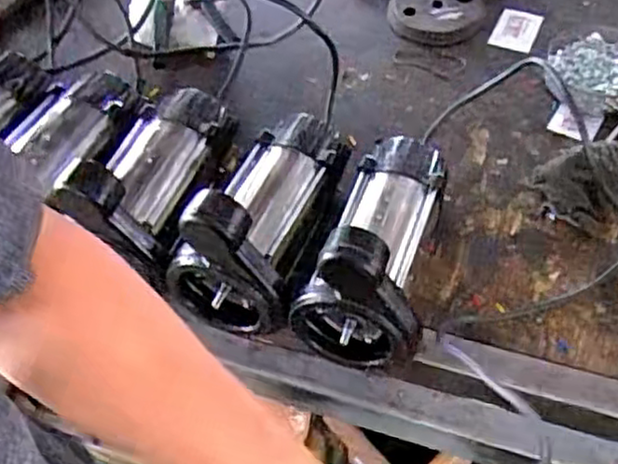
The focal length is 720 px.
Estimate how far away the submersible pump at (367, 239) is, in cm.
70.1
